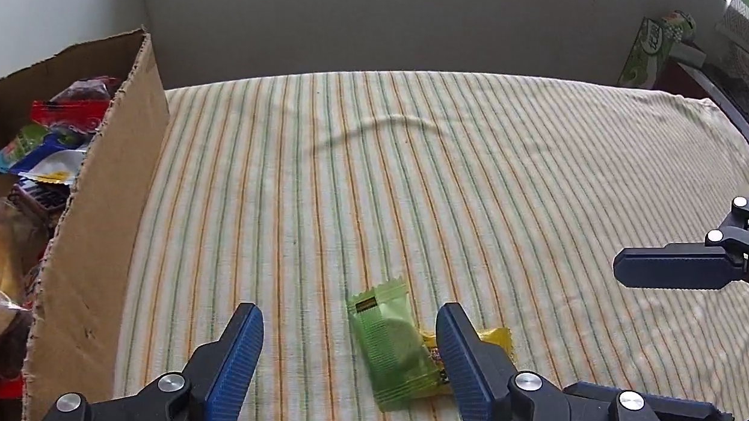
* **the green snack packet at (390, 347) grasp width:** 2.1 cm
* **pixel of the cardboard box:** (104, 200)
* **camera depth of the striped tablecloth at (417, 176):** 19.1 cm
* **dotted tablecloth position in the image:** No dotted tablecloth in view
